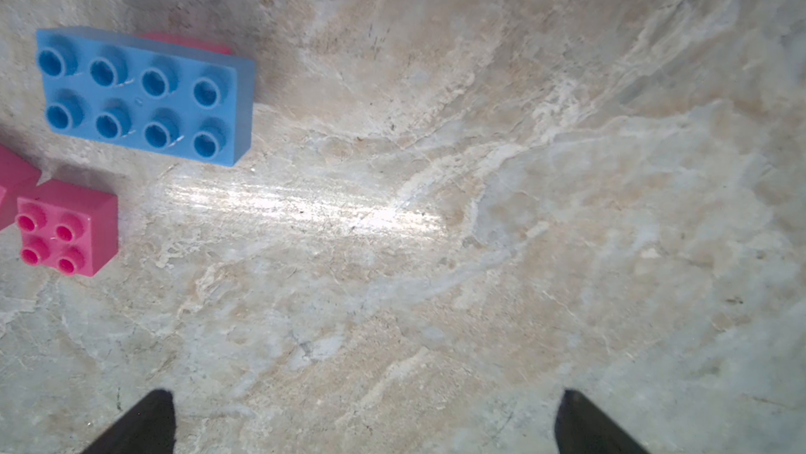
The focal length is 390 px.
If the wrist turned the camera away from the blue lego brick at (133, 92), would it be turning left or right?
Right
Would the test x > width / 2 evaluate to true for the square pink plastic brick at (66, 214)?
No
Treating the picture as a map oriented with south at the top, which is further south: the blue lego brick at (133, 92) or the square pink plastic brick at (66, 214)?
The blue lego brick
